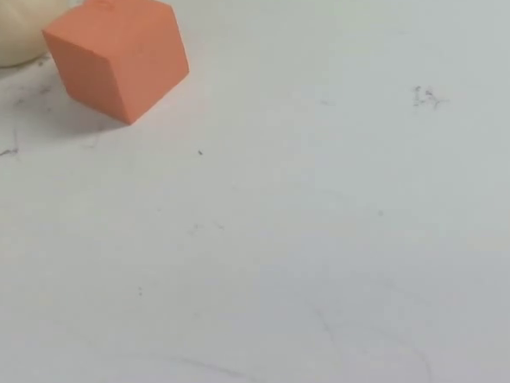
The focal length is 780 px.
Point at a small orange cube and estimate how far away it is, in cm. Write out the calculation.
Pixel: (112, 40)
Opposite edges: (66, 90), (174, 16)
Size in pixels = √((174 - 66)² + (90 - 16)²) = 131 px
Physical size ≈ 5.4 cm
Depth = focal length × physical size / size in pixels = 780 × 5.4 / 131 = 32.2 cm
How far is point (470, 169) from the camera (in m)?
0.284
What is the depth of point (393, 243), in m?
0.263
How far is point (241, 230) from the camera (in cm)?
27.0
